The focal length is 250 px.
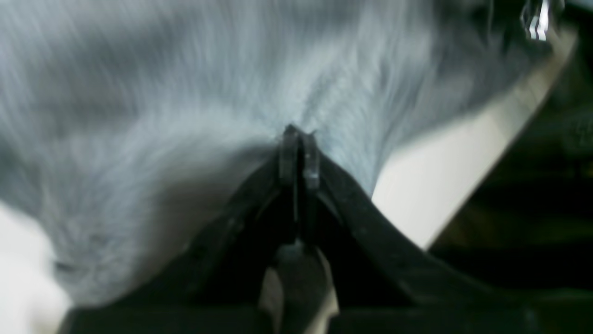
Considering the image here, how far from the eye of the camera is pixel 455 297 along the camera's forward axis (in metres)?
0.048

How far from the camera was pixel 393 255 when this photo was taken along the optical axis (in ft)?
0.188

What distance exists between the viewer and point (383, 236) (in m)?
0.063

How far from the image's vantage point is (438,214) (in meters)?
0.186

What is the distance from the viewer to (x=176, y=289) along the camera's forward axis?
0.051 m

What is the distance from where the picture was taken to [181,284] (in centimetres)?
5.3

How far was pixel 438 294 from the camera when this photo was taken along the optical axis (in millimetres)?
48
